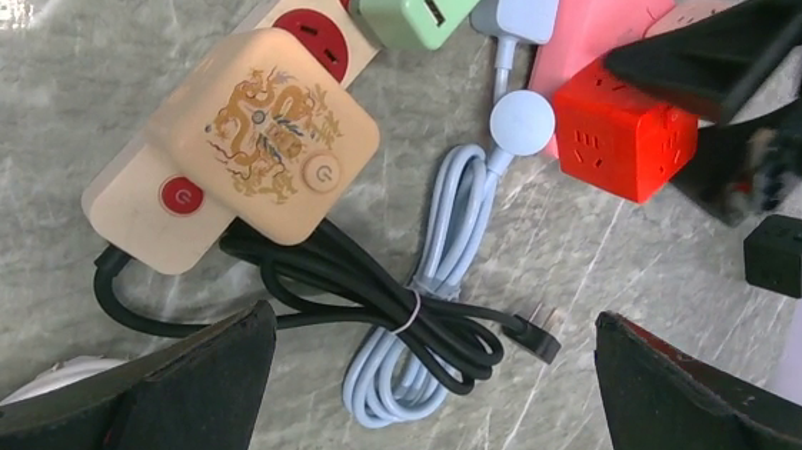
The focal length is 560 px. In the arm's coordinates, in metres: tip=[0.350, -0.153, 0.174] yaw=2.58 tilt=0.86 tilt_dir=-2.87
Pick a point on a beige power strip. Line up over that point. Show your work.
Beige power strip: at (129, 202)
Going straight down, the gripper lands at: (263, 227)
Error right in the picture ≈ -0.052 m
Error up in the picture ≈ 0.017 m
Picture right, in the arm's axes = (cos(yaw), sin(yaw)) = (cos(2.58), sin(2.58)) = (-0.846, 0.533)
Picture up, in the arm's axes = (-sin(yaw), cos(yaw)) = (-0.533, -0.846)
Move = error right × picture right + error up × picture up = -0.052 × (-0.846, 0.533) + 0.017 × (-0.533, -0.846) = (0.035, -0.042) m
Goal = tip + move = (0.350, -0.153) + (0.035, -0.042) = (0.385, -0.195) m
Distance to move = √(0.035² + (-0.042)²) = 0.055 m
Lined up before the move (within 0.02 m)? 0.055 ≥ 0.02, so no
